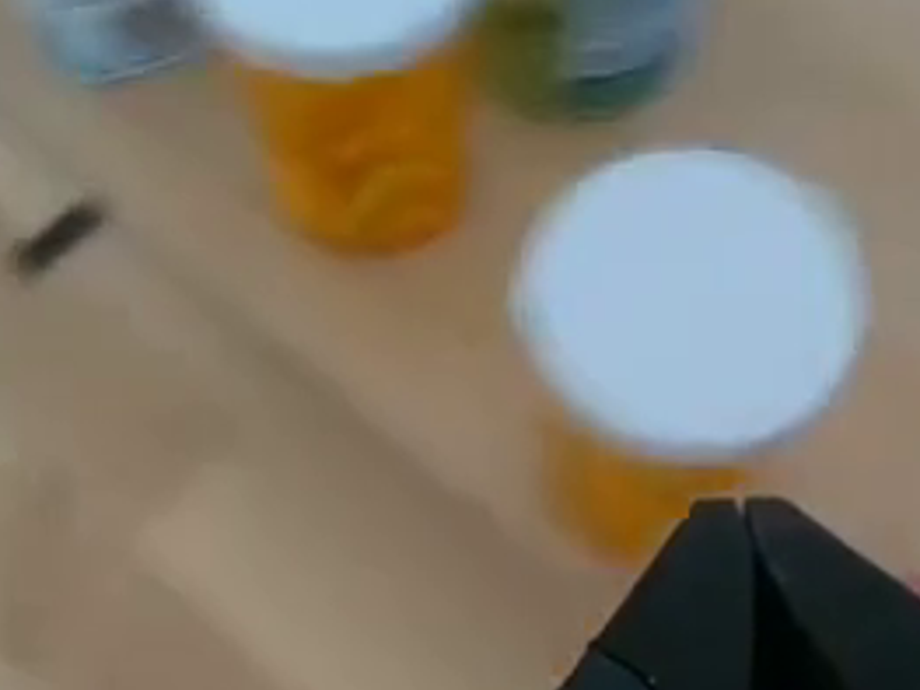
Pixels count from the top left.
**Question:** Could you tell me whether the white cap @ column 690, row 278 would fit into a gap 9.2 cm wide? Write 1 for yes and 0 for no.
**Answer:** 1

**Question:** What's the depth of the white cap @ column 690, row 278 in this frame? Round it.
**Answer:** Roughly 15 cm from the viewpoint.

